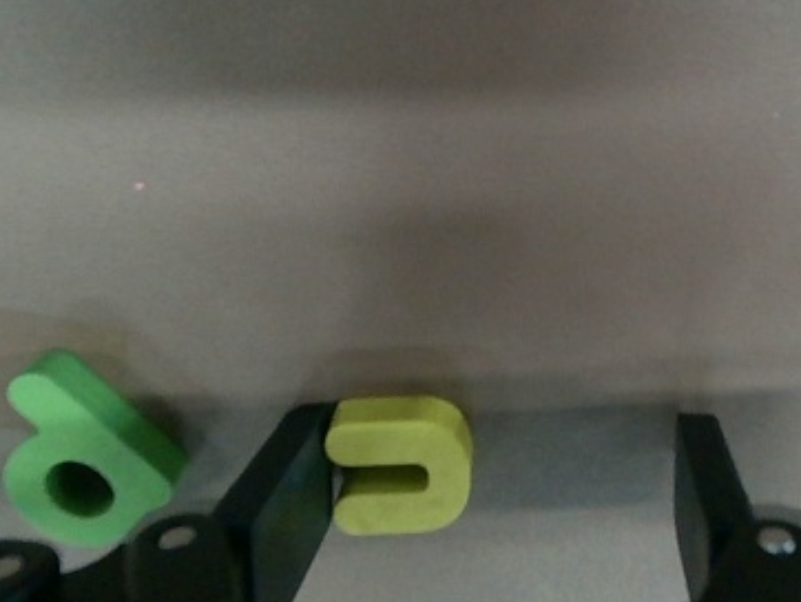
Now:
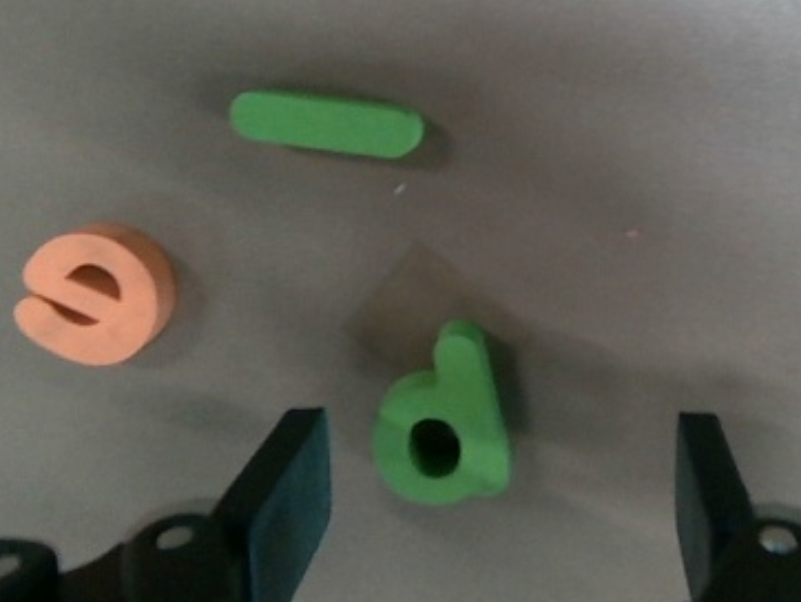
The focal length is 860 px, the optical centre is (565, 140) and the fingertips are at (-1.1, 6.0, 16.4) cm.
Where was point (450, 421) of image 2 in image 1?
[84, 461]
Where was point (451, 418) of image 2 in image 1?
[83, 457]
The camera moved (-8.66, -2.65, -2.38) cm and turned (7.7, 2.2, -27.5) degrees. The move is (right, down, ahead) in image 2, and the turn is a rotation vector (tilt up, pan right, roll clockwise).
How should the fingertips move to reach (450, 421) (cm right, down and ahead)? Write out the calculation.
Same point in image 1: (84, 461)
Lens distortion: small
With the camera's turn undone = (84, 461) rotated by (-7.7, -2.2, 27.5) degrees = (-110, 314)
Disparity in x = -110 - 450 = -560 px
Pixels from centre = -110 - 565 = -675 px
Depth = (focal length * move right - pixels from centre * move ahead) / disparity = (860 * (-8.66) - (-675) * (-2.38)) / (-560) = (-7447.6 - 1606.5) / (-560) = -9054.1 / (-560) = 16.2 cm
Right of the camera = (x - centre x) * depth / focal length = (450 - 565) * 16.2 / 860 = -2.2 cm
Down from the camera = (y - centre y) * depth / focal length = (421 - 140) * 16.2 / 860 = 5.3 cm
Offset = (right, down, depth) - fingertips = (-2.2, 5.3, 16.2) - (-1.1, 6.0, 16.4) = (-1.1, -0.7, -0.2) cm
Between the fingers? yes
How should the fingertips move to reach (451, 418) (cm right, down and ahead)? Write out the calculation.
Same point in image 1: (83, 457)
Lens distortion: small
With the camera's turn undone = (83, 457) rotated by (-7.7, -2.2, 27.5) degrees = (-109, 309)
Disparity in x = -109 - 451 = -560 px
Pixels from centre = -109 - 565 = -674 px
Depth = (focal length * move right - pixels from centre * move ahead) / disparity = (860 * (-8.66) - (-674) * (-2.38)) / (-560) = (-7447.6 - 1604.12) / (-560) = -9051.72 / (-560) = 16.2 cm
Right of the camera = (x - centre x) * depth / focal length = (451 - 565) * 16.2 / 860 = -2.1 cm
Down from the camera = (y - centre y) * depth / focal length = (418 - 140) * 16.2 / 860 = 5.2 cm
Offset = (right, down, depth) - fingertips = (-2.1, 5.2, 16.2) - (-1.1, 6.0, 16.4) = (-1.0, -0.8, -0.2) cm
Between the fingers? yes
